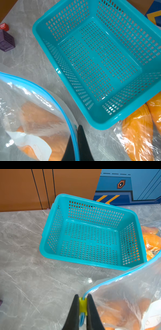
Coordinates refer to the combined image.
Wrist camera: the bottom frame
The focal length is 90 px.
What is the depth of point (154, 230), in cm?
40.2
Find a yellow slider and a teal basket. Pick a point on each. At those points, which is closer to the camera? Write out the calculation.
Yellow slider: pixel (83, 306), depth ≈ 8.4 cm
Teal basket: pixel (89, 236), depth ≈ 43.0 cm
Compare the depths: 8.4 < 43.0
Answer: yellow slider
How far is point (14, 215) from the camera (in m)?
0.409
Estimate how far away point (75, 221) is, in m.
0.447
